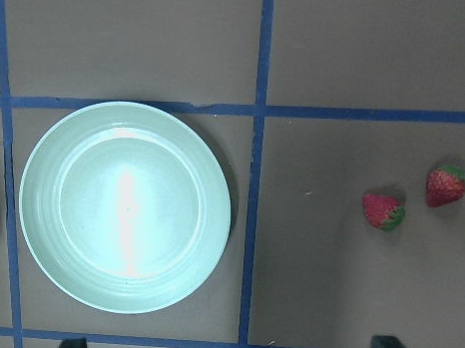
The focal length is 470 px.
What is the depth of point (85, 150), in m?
0.432
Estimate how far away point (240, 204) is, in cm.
44.5
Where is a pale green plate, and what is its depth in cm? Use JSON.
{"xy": [123, 199], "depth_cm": 44.5}
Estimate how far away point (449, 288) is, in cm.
45.0
